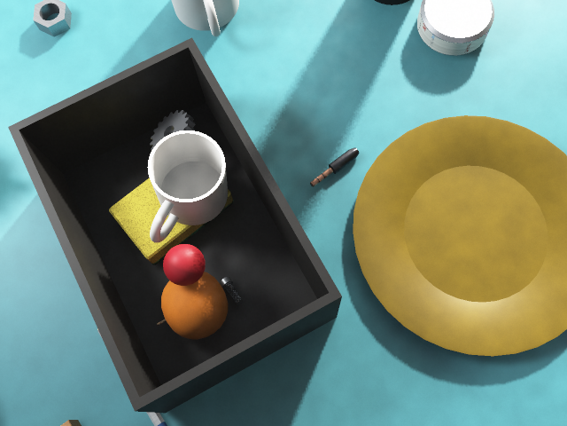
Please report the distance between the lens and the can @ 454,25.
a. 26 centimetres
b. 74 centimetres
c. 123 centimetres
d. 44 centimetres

b

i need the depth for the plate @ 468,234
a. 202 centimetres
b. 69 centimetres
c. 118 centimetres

b

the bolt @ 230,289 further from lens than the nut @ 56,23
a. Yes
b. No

b

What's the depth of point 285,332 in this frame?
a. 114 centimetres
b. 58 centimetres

b

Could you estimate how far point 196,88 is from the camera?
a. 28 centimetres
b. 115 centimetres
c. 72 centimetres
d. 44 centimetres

c

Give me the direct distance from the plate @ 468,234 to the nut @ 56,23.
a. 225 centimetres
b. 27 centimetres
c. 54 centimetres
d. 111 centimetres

c

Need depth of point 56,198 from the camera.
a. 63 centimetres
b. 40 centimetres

a

